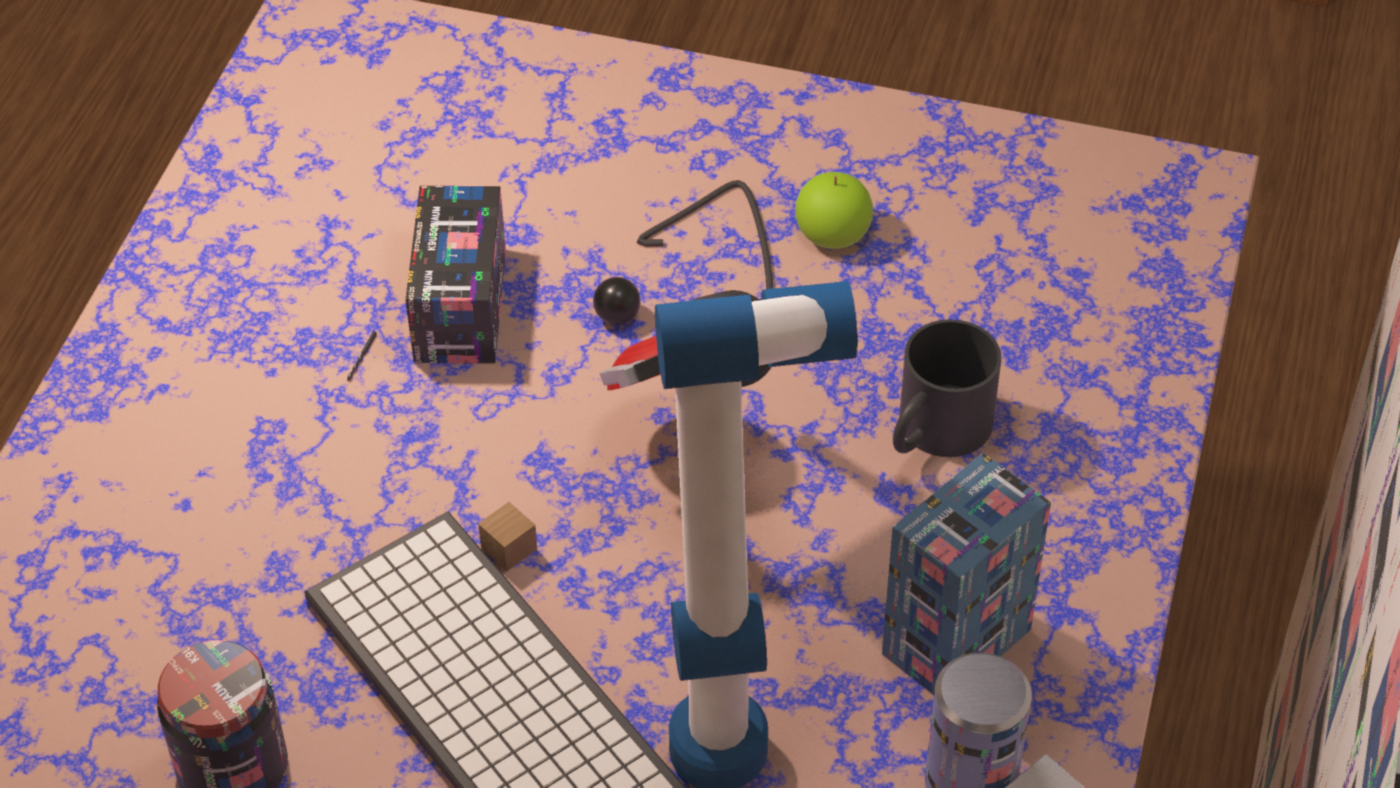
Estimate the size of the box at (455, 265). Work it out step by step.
True size ≈ 14.9 cm
Opposite edges: (447, 362), (463, 186)
Size in pixels = sqrt((463 - 447)^2 + (362 - 186)^2) = 177 px
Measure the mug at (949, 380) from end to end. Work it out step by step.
True size ≈ 10.9 cm
Opposite edges: (939, 456), (958, 320)
Size in pixels = sqrt((958 - 939)^2 + (456 - 320)^2) = 137 px
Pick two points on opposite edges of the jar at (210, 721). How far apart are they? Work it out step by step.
True size ≈ 7.9 cm
Opposite edges: (163, 732), (276, 706)
Size in pixels = sqrt((276 - 163)^2 + (732 - 706)^2) = 116 px
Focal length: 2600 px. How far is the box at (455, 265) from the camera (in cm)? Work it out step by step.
Depth = focal length * true size / size in pixels = 2600 * 14.9 / 177 = 218.9 cm
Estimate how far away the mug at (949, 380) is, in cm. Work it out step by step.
Depth = focal length * true size / size in pixels = 2600 * 10.9 / 137 = 206.9 cm
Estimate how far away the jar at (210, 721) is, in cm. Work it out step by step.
Depth = focal length * true size / size in pixels = 2600 * 7.9 / 116 = 177.1 cm
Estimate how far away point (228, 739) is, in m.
1.792
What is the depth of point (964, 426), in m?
2.044
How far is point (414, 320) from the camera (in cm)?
209.9
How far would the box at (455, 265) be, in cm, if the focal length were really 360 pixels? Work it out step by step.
Depth = focal length * true size / size in pixels = 360 * 14.9 / 177 = 30.3 cm
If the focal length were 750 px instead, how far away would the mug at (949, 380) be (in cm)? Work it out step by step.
Depth = focal length * true size / size in pixels = 750 * 10.9 / 137 = 59.7 cm
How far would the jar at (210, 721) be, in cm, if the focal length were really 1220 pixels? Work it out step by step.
Depth = focal length * true size / size in pixels = 1220 * 7.9 / 116 = 83.1 cm
